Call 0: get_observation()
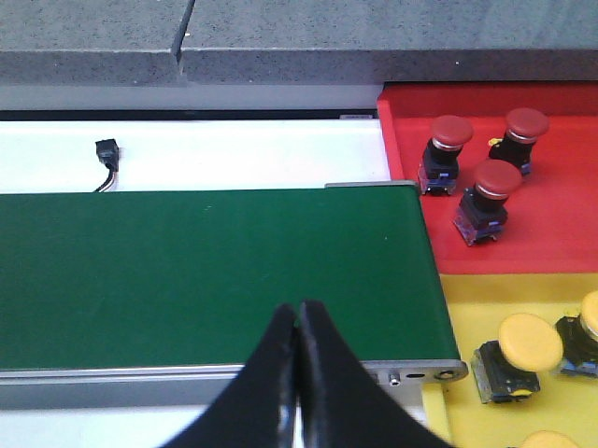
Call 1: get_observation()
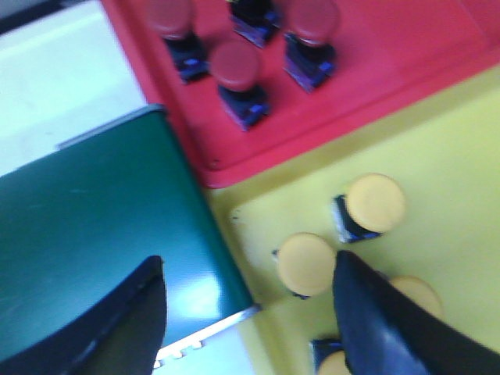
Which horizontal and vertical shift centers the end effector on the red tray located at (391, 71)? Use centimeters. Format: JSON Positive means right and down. {"right_cm": 12.6, "down_cm": -3.8}
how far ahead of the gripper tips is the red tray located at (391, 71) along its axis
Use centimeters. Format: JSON {"answer_cm": 26.8}
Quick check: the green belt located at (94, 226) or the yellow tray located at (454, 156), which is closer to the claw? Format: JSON {"answer": "green belt"}
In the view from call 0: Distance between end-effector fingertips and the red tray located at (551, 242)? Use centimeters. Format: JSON {"answer_cm": 38.3}
